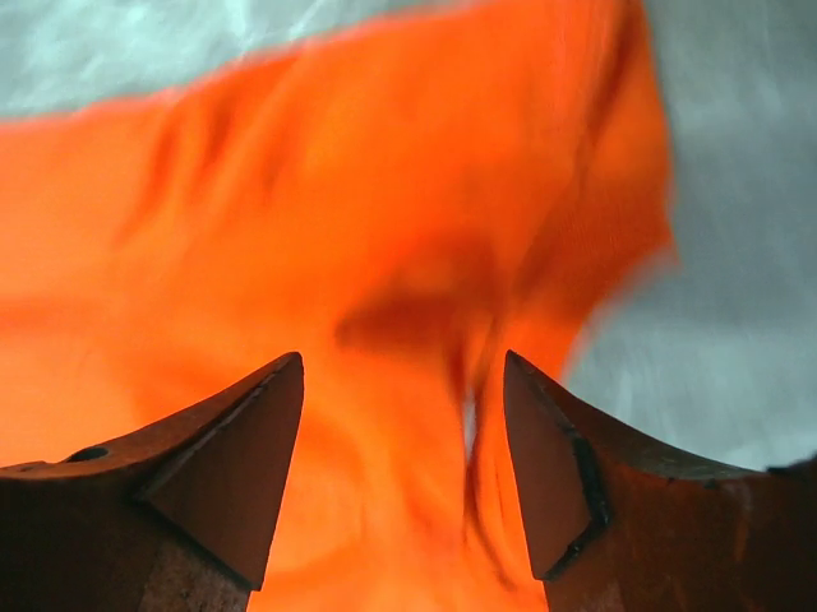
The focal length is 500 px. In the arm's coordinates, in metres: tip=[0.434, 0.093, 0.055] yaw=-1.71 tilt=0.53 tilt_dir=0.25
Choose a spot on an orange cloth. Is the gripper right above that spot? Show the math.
Orange cloth: pixel (404, 198)
Going straight down, the gripper lands at: (428, 314)
Offset right in the picture ≈ -0.008 m
Offset up in the picture ≈ 0.042 m
Picture right, in the arm's axes = (cos(yaw), sin(yaw)) = (cos(-1.71), sin(-1.71)) = (-0.139, -0.990)
Picture up, in the arm's axes = (-sin(yaw), cos(yaw)) = (0.990, -0.139)
Move = offset right × picture right + offset up × picture up = -0.008 × (-0.139, -0.990) + 0.042 × (0.990, -0.139) = (0.043, 0.002) m
Goal = tip + move = (0.434, 0.093) + (0.043, 0.002) = (0.477, 0.095) m
Length of the move = √(0.043² + 0.002²) = 0.043 m
Lined up (within 0.02 m)? 0.043 ≥ 0.02, so no
